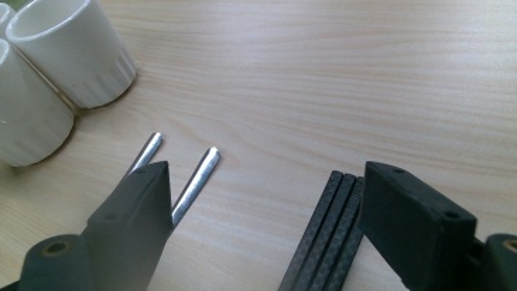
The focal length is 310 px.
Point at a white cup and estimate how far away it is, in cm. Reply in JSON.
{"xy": [62, 33], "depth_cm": 19.1}
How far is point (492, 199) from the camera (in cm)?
13.8
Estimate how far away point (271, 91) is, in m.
0.209
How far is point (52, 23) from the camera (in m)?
0.228
